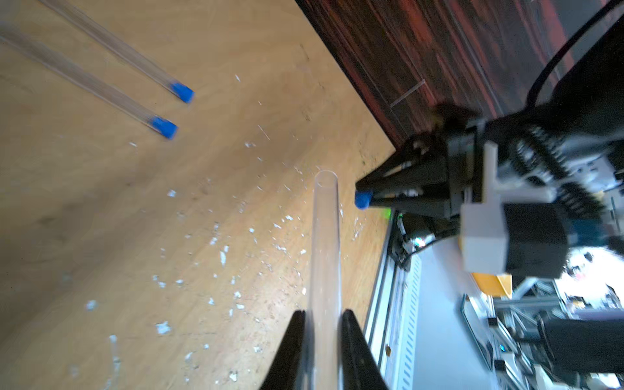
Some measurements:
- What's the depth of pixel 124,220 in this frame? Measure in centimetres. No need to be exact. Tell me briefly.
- Looks like 19cm.
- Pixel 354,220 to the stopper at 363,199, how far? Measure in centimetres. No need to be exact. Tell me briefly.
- roughly 21cm
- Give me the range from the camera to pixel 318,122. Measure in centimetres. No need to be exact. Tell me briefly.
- Maybe 45cm.
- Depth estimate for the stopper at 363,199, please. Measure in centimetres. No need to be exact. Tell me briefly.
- The camera is 22cm from the stopper at 363,199.
